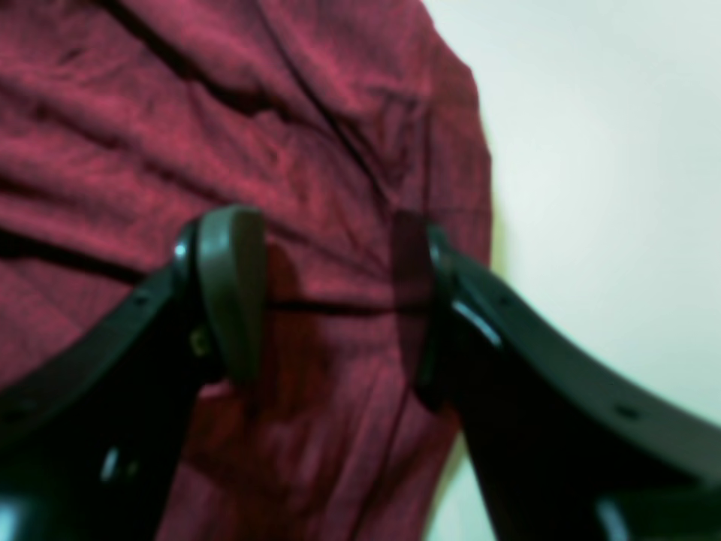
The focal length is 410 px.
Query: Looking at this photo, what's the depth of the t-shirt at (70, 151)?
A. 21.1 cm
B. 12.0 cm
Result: B. 12.0 cm
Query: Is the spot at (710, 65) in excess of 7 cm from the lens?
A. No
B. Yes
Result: B. Yes
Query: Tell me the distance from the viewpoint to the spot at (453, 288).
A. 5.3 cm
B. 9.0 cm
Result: B. 9.0 cm
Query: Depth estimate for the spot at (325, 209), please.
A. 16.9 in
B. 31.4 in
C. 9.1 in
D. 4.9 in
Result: D. 4.9 in
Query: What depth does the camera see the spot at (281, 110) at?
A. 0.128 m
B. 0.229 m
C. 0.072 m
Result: A. 0.128 m
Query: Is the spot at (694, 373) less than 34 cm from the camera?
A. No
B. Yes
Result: B. Yes
